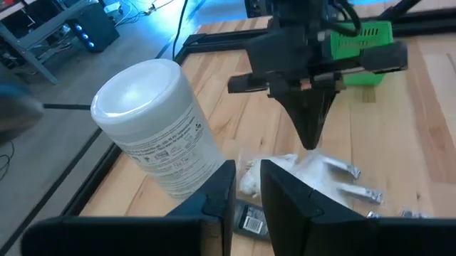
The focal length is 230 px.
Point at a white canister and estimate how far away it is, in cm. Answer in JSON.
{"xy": [147, 114], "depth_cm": 21.4}
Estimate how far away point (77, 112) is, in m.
2.37
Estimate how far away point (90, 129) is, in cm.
211.4
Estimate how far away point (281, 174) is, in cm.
8.8
